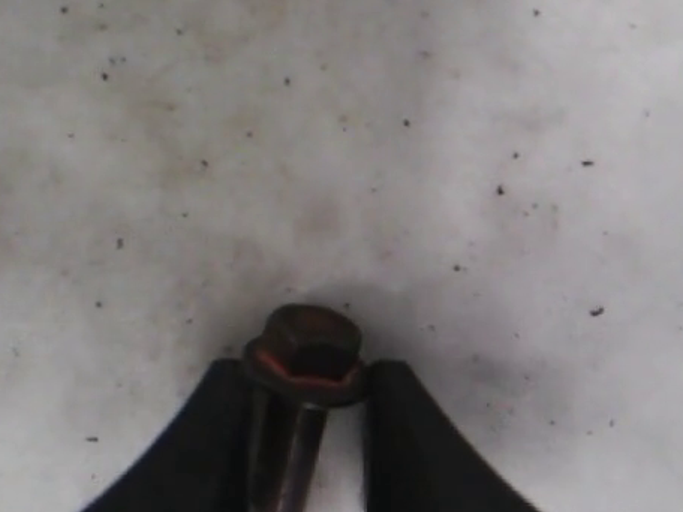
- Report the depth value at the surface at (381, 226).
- Around 0.124 meters.
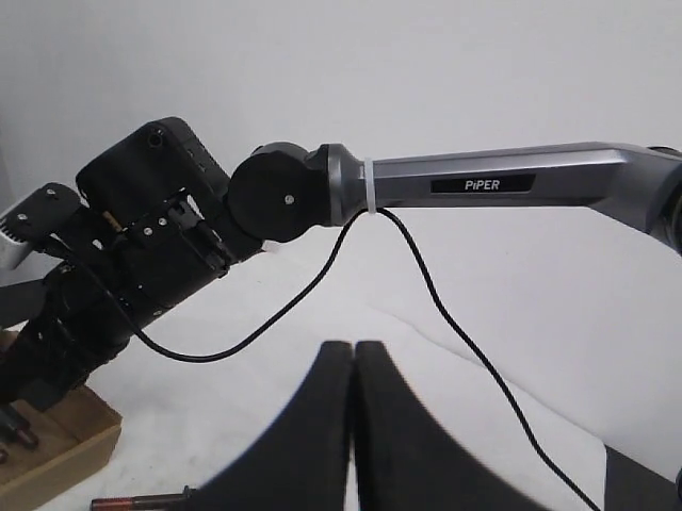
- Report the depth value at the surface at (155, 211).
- Around 0.328 meters.
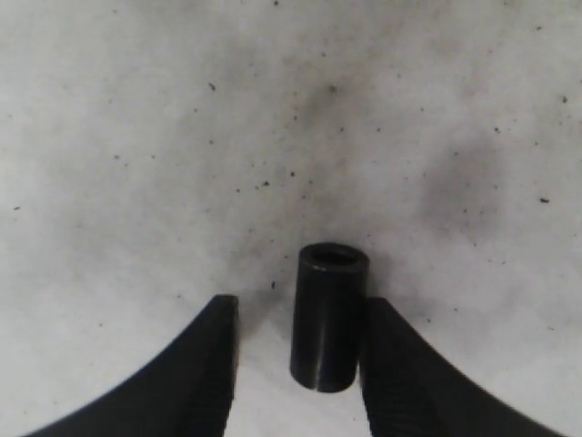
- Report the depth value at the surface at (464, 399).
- Around 0.071 meters.
